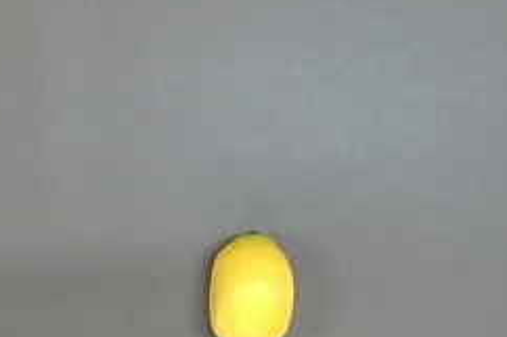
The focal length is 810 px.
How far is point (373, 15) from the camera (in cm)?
59.9
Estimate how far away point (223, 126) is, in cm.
60.9
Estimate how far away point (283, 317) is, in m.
0.574
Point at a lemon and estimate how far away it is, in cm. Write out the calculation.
Location: (250, 275)
Edges: (210, 295), (294, 295)
Size in the image = 294 - 210 = 84 px
True size ≈ 5.9 cm
Distance = focal length * true size / size in the image = 810 * 5.9 / 84 = 56.9 cm
